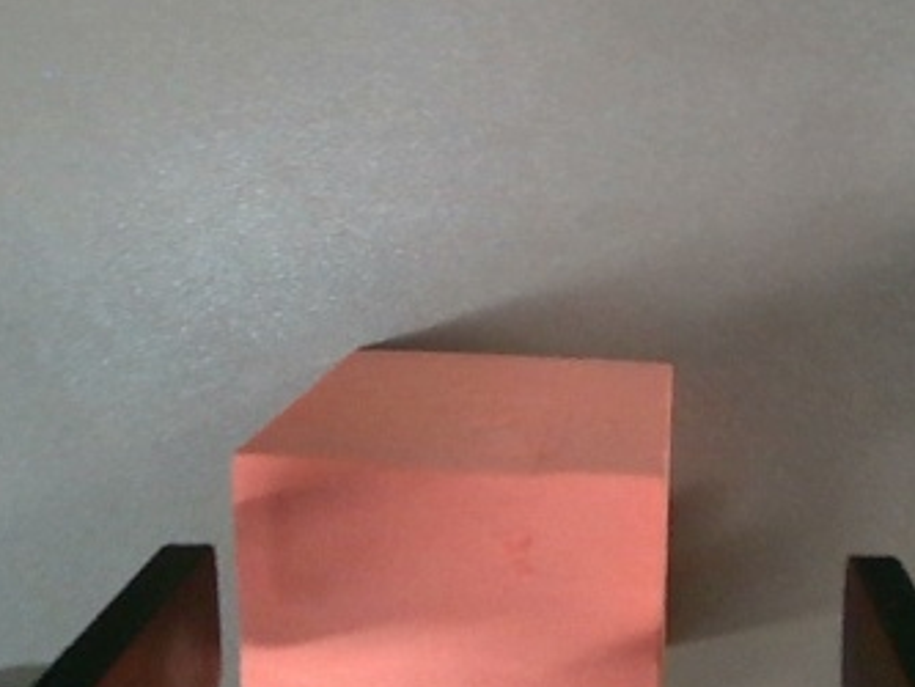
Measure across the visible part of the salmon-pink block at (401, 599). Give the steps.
Real size ≈ 6.1 cm
Endpoints: (241, 594), (664, 608)
Apparent size = √((664 - 241)² + (608 - 594)²) = 423 px
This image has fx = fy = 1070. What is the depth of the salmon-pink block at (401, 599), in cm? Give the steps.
Depth = focal length × real size / apparent size = 1070 × 6.1 / 423 = 15.4 cm
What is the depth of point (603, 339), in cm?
20.4
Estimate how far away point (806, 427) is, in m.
0.203
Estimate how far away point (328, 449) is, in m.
0.155
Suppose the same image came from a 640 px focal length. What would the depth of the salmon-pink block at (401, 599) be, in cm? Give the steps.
Depth = focal length × real size / apparent size = 640 × 6.1 / 423 = 9.2 cm
